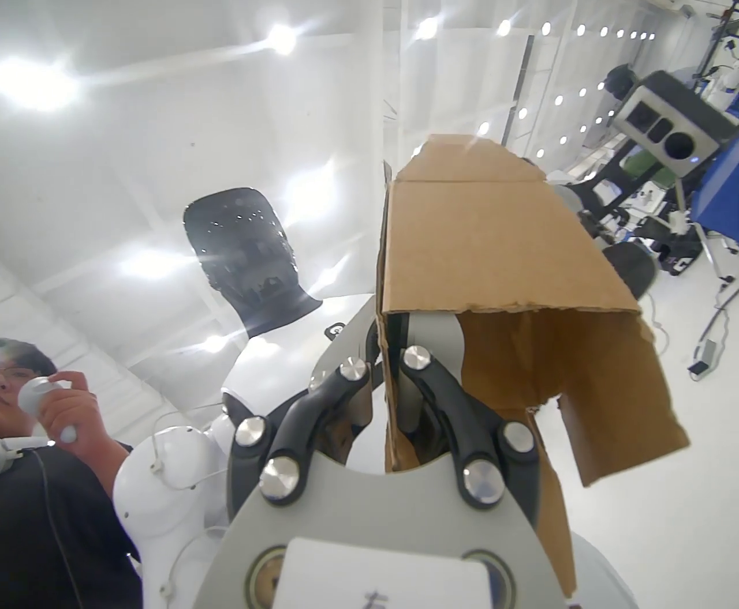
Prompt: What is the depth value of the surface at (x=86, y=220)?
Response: 338 cm

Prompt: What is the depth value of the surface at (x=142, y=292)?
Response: 396 cm

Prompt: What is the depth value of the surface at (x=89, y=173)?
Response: 315 cm

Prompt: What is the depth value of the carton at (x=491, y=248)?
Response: 10 cm

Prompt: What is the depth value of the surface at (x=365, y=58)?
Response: 348 cm

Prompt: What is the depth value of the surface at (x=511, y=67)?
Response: 450 cm

